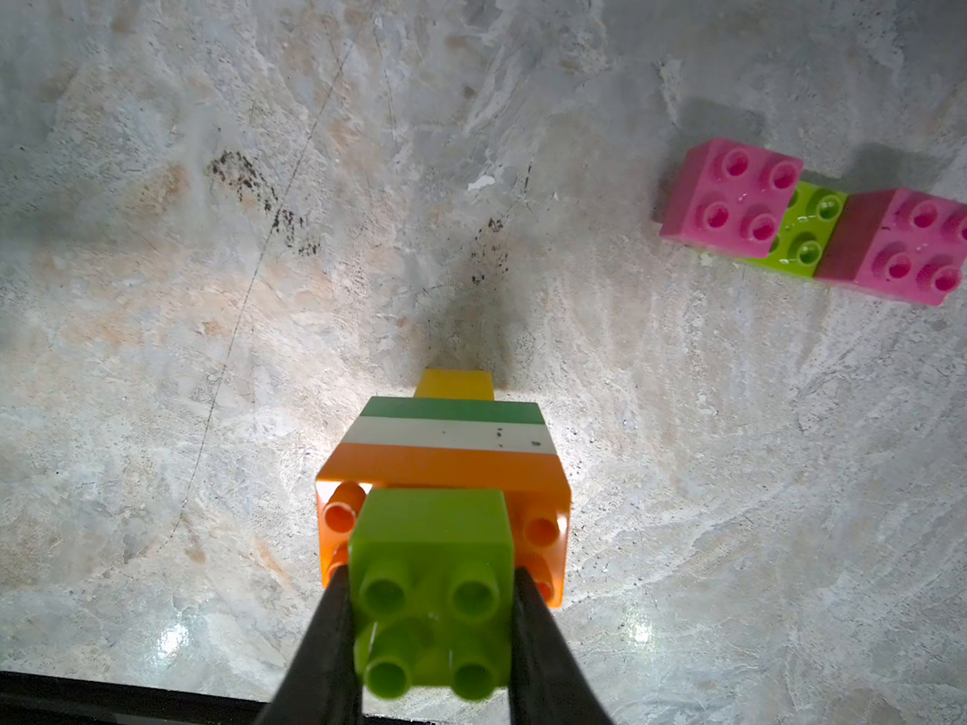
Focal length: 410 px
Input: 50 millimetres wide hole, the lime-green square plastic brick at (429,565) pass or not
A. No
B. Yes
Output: B.
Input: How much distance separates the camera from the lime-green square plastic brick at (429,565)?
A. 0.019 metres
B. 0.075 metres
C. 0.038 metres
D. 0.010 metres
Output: B.
